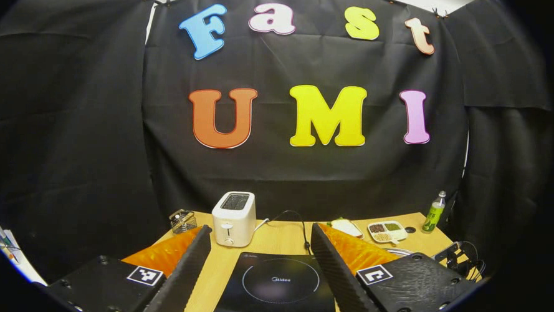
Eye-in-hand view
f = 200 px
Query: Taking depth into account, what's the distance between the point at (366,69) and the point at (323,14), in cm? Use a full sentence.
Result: The point at (323,14) lies at a distance from the point at (366,69) of about 36.2 centimeters.
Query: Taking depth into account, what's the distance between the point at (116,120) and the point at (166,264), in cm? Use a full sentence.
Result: The point at (166,264) lies at a distance from the point at (116,120) of about 83.3 centimeters.
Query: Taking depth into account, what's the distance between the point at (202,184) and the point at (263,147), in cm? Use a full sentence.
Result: The point at (263,147) lies at a distance from the point at (202,184) of about 33.8 centimeters.
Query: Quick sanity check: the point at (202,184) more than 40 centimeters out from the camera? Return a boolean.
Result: true
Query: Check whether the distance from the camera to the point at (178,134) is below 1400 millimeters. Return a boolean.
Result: true
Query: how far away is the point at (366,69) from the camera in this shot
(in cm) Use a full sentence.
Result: The point at (366,69) has a depth from the camera of 74.0 centimeters.
